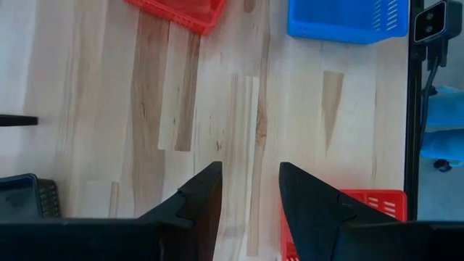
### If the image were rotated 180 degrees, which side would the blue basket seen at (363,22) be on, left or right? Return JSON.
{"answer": "left"}

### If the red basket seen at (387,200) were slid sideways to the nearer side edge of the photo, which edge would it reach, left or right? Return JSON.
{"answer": "right"}

